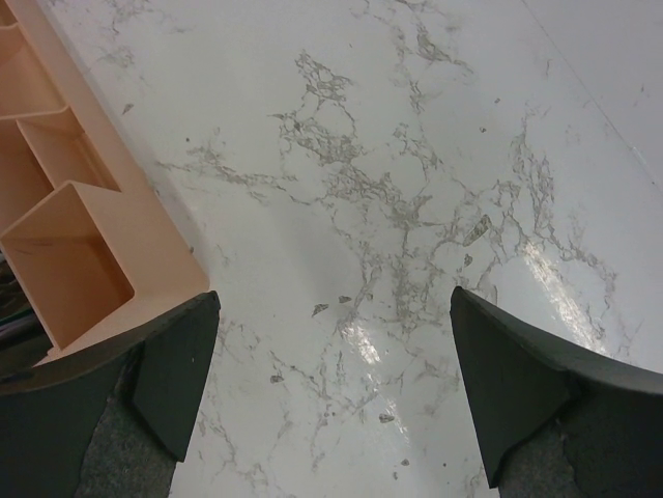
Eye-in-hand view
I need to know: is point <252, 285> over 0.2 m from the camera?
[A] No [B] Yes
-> B
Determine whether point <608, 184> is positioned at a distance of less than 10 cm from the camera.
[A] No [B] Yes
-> A
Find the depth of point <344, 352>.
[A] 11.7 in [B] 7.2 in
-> A
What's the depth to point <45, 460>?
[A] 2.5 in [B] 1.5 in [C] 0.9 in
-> A
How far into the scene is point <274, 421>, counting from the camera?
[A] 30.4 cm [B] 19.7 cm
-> A
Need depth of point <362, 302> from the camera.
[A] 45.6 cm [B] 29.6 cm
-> B
